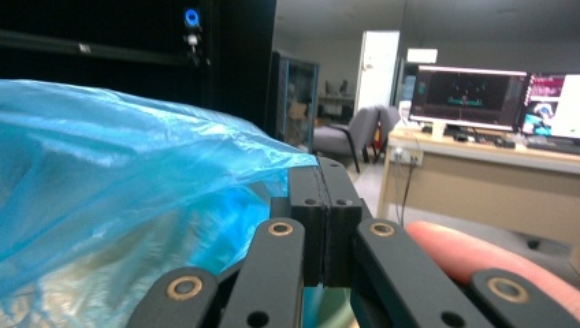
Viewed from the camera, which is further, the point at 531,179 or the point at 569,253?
the point at 569,253

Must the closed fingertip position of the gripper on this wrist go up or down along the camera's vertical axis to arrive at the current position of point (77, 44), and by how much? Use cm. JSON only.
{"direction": "up", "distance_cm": 42.4}

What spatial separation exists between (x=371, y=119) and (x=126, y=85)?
2947 millimetres

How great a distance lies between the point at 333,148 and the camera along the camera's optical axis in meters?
3.630

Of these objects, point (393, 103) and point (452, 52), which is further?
point (452, 52)

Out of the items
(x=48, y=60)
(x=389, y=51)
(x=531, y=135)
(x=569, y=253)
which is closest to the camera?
(x=48, y=60)

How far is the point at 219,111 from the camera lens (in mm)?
1651

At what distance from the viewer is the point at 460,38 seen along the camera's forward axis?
253.15 inches

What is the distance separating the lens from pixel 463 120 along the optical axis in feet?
6.246

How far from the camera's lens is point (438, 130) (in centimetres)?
173.2

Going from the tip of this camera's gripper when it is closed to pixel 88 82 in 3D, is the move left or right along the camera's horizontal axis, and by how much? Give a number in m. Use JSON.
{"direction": "left", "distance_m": 0.801}

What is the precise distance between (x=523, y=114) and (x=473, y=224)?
39.70 inches

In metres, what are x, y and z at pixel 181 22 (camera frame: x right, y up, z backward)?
(-0.535, 0.700, -1.466)

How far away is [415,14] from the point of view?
18.020ft

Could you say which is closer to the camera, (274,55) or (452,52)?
(274,55)

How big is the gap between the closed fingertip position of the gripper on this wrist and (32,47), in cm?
122.0

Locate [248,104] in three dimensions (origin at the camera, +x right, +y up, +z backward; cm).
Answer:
(-21.7, 31.4, -157.8)

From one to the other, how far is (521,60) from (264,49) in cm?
692.0

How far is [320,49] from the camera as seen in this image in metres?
7.117

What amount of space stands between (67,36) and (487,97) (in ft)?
7.189

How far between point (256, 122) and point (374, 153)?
10.366 feet

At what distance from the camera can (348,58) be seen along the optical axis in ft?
22.748

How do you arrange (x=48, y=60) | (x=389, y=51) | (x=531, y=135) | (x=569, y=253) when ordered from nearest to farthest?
(x=48, y=60) < (x=531, y=135) < (x=569, y=253) < (x=389, y=51)

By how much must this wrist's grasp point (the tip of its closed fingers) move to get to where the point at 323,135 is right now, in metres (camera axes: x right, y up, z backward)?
(0.407, 0.342, -3.503)

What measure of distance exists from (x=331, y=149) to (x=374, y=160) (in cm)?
89.0

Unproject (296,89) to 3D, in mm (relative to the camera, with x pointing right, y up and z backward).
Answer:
(44, 472, -1892)

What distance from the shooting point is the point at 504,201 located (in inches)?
60.57
